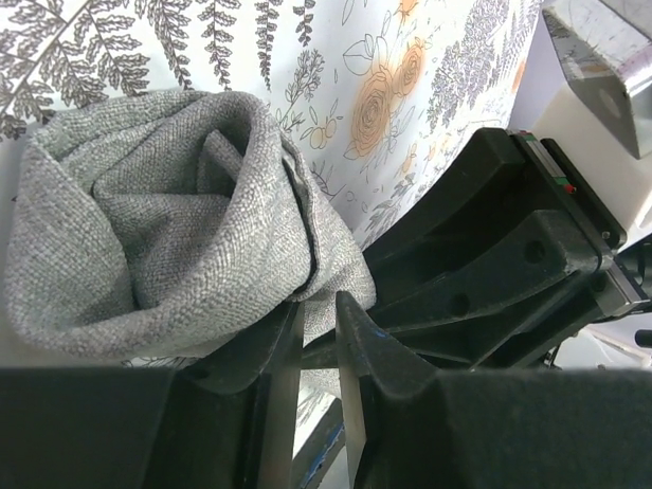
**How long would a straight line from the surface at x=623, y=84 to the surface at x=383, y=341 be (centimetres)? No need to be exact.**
8 cm

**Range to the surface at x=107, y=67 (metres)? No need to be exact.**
0.09 m

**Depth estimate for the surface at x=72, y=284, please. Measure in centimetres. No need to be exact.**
9 cm

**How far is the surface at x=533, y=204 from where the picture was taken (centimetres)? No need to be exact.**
15 cm

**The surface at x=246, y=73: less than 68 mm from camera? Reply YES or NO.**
NO

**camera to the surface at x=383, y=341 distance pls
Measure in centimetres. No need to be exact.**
9 cm

